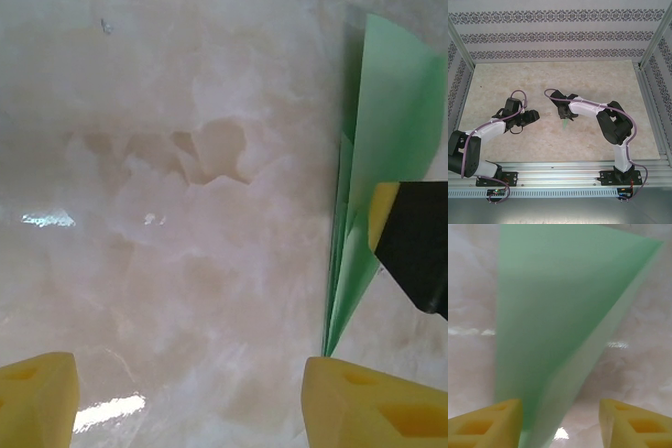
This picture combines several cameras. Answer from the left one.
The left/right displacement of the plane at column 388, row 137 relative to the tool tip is 12.3 cm to the right.
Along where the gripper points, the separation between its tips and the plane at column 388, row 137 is 19.6 cm.
